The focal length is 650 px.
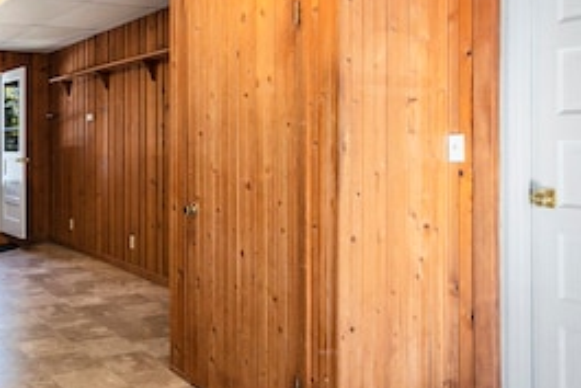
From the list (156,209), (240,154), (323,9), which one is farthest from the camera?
(156,209)

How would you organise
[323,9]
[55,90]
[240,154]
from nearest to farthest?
1. [323,9]
2. [240,154]
3. [55,90]

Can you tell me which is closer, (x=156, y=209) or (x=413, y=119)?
(x=413, y=119)

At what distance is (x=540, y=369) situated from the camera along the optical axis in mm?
3029

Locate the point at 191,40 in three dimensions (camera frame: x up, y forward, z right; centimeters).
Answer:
(84, 344, -54)

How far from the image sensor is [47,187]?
800cm

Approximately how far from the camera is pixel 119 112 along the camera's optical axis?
21.5ft

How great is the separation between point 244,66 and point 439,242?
1.18 m

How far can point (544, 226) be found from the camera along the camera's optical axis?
2.97m

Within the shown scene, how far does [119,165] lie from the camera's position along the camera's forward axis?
21.7ft

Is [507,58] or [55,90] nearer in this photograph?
[507,58]

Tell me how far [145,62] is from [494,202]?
12.9ft

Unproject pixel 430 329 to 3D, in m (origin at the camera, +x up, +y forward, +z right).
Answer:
(-0.58, 3.05, 0.57)

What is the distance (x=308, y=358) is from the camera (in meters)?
2.86

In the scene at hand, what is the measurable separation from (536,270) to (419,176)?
59cm

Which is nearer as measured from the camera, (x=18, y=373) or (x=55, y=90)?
(x=18, y=373)

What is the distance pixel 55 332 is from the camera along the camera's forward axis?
14.1 ft

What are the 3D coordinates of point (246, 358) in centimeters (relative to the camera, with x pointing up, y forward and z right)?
(-79, 320, -23)

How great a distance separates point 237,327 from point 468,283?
1055 millimetres

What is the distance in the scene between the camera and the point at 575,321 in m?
2.93

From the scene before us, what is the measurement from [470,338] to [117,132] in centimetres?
457

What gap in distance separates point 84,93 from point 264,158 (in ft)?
15.8

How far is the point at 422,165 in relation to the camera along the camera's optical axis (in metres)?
2.99
